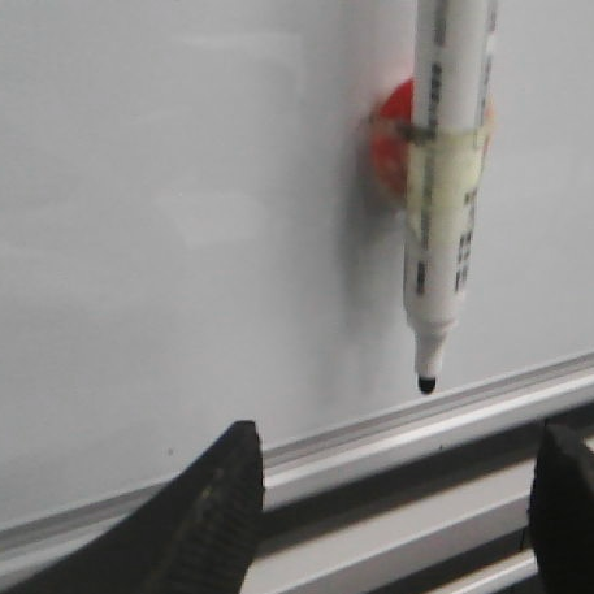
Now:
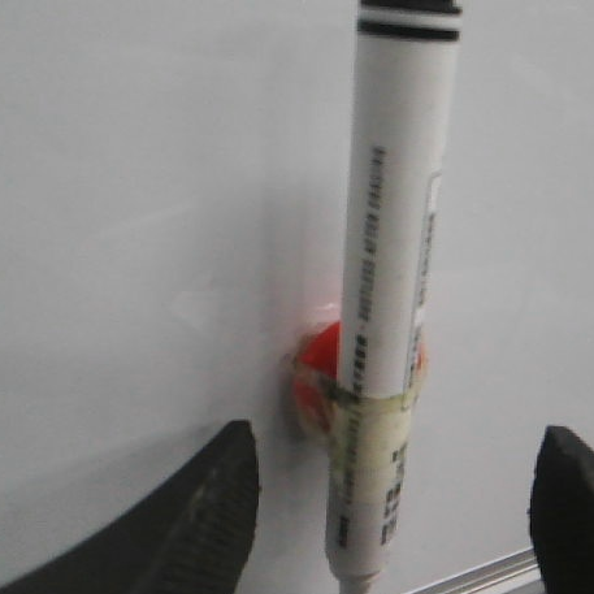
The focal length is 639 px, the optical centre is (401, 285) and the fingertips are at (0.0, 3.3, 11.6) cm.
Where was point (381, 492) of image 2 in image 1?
[455, 234]
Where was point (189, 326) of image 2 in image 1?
[274, 67]
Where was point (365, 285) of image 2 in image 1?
[440, 6]
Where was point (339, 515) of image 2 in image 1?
[417, 261]
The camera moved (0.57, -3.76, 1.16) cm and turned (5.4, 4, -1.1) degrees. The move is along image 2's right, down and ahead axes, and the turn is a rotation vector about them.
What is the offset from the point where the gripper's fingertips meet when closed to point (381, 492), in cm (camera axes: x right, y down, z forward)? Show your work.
Match in image 1: (455, 234)
Lens distortion: small
Without the rotation = (455, 234) rotated by (-5.4, -4, 1.1) degrees = (411, 295)
Parallax in y = 295 - 492 = -197 px
Pixels from centre = 295 - 285 = 10 px
Depth = (focal length · move down - pixels from centre · move ahead) / parallax = (639 · (-3.76) - 10 · 1.16) / (-197) = (-2402.64 - 11.6) / (-197) = -2414.24 / (-197) = 12.3 cm
Right of the camera = (x - centre x) · depth / focal length = (381 - 401) · 12.3 / 639 = -0.4 cm
Down from the camera = (y - centre y) · depth / focal length = (492 - 285) · 12.3 / 639 = 4.0 cm
Offset = (right, down, depth) - fingertips = (-0.4, 4.0, 12.3) - (0.0, 3.3, 11.6) = (-0.4, 0.7, 0.7) cm
Between the fingers? yes
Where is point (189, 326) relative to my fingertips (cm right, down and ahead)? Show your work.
Match in image 1: (274, 67)
Lens distortion: small
Without the rotation = (274, 67) rotated by (-5.4, -4, 1.1) degrees = (235, 127)
Parallax in y = 127 - 326 = -199 px
Pixels from centre = 127 - 285 = -158 px
Depth = (focal length · move down - pixels from centre · move ahead) / parallax = (639 · (-3.76) - (-158) · 1.16) / (-199) = (-2402.64 - (-183.28)) / (-199) = -2219.36 / (-199) = 11.2 cm
Right of the camera = (x - centre x) · depth / focal length = (189 - 401) · 11.2 / 639 = -3.7 cm
Down from the camera = (y - centre y) · depth / focal length = (326 - 285) · 11.2 / 639 = 0.7 cm
Offset = (right, down, depth) - fingertips = (-3.7, 0.7, 11.2) - (0.0, 3.3, 11.6) = (-3.7, -2.6, -0.4) cm
Between the fingers? no
